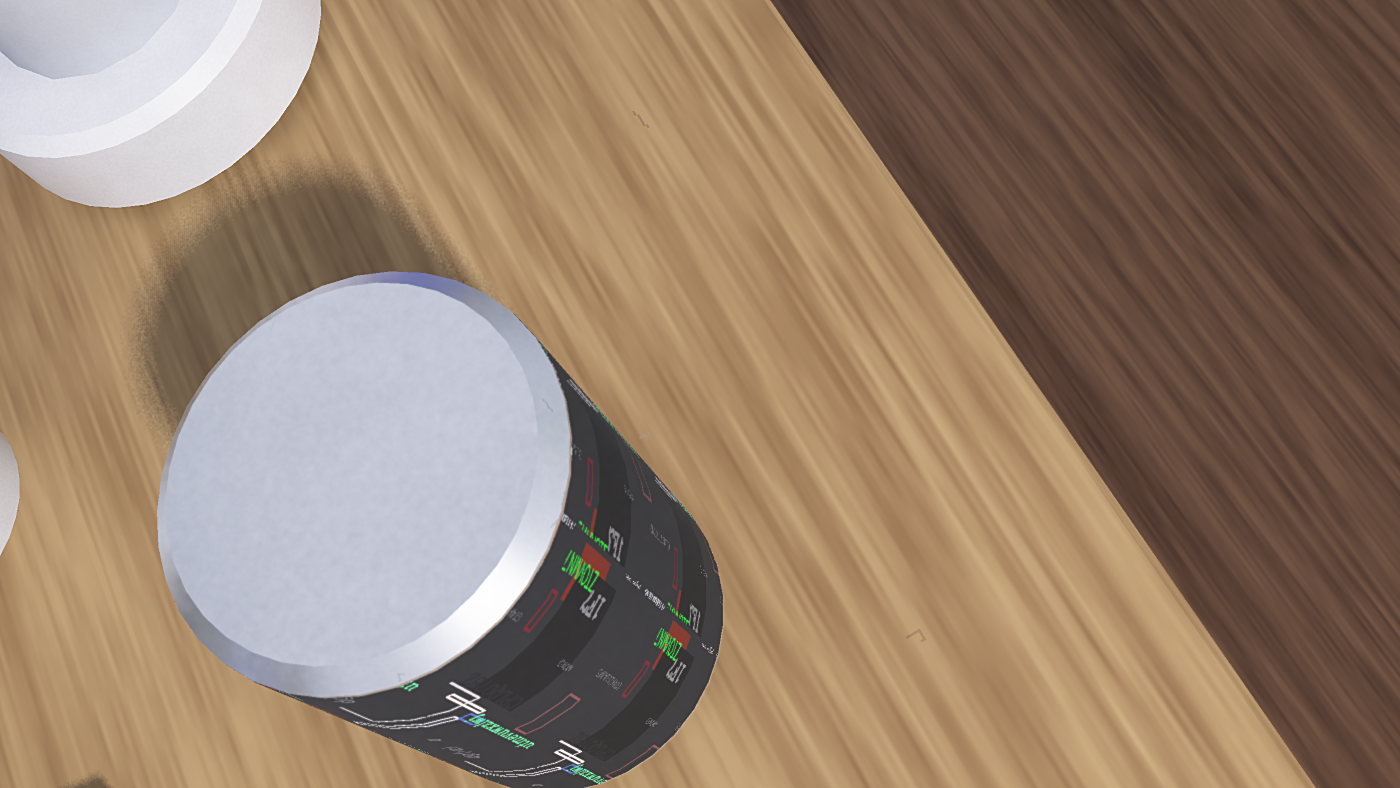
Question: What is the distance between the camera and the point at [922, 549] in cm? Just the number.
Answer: 35.4

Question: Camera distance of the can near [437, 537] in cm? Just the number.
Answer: 26.1

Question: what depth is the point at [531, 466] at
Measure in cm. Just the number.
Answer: 26.2

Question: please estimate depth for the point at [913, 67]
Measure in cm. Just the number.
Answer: 113.1

